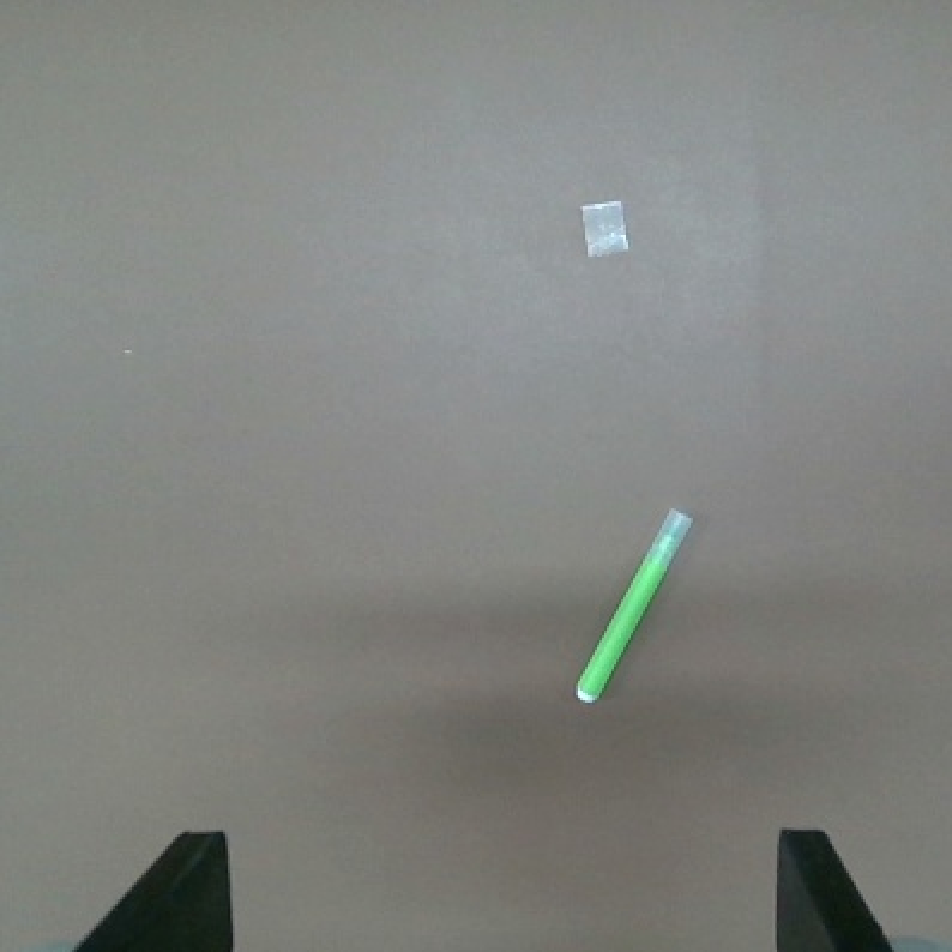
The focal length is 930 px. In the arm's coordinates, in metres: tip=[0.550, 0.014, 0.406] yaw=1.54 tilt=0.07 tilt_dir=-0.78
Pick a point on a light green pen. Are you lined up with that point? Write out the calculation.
Light green pen: pixel (655, 567)
Going straight down, the gripper lands at: (580, 507)
Gap right in the image ≈ 0.046 m
Gap up in the image ≈ -0.036 m
Image right, in the arm's axes = (cos(yaw), sin(yaw)) = (cos(1.54), sin(1.54)) = (0.031, 1.000)
Image up, in the arm's axes = (-sin(yaw), cos(yaw)) = (-1.000, 0.031)
Move = gap right × image right + gap up × image up = 0.046 × (0.031, 1.000) + (-0.036) × (-1.000, 0.031) = (0.037, 0.045) m
New position = tip + move = (0.550, 0.014) + (0.037, 0.045) = (0.587, 0.059) m
Length of the move = √(0.037² + 0.045²) = 0.058 m
Lined up (within 0.02 m)? 0.058 ≥ 0.02, so no
